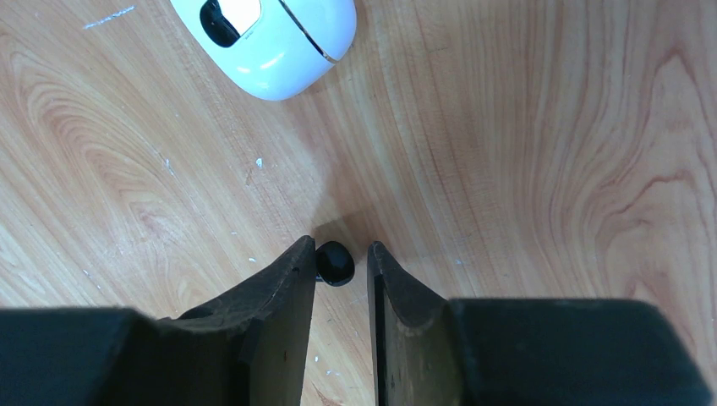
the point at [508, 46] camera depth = 11.1 cm
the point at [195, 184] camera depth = 15.1 cm
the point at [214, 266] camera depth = 16.9 cm
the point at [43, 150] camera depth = 15.5 cm
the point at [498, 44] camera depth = 11.2 cm
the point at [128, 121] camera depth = 14.3 cm
